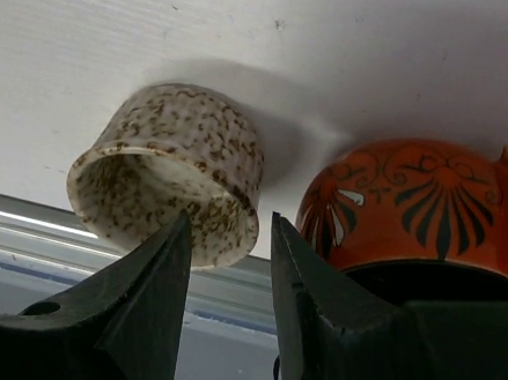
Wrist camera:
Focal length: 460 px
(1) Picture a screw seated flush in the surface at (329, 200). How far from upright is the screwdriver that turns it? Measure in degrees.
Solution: 85
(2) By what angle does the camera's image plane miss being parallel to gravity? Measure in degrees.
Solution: 41
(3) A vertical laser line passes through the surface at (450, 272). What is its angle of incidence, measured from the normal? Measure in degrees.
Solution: 3
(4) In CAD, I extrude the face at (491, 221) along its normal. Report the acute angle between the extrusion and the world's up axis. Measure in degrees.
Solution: 81
